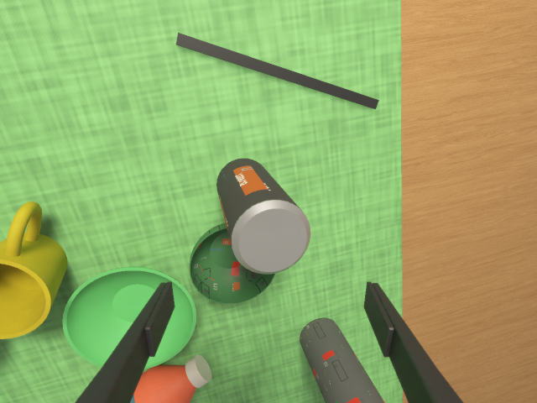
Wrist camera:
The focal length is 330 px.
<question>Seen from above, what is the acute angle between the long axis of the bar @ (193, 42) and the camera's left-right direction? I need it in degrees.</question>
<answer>16 deg</answer>
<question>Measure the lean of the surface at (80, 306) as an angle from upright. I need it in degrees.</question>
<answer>47 deg</answer>
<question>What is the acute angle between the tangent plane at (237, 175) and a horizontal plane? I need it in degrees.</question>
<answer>90 deg</answer>
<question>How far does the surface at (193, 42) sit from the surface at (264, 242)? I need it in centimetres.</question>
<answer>18.6 cm</answer>
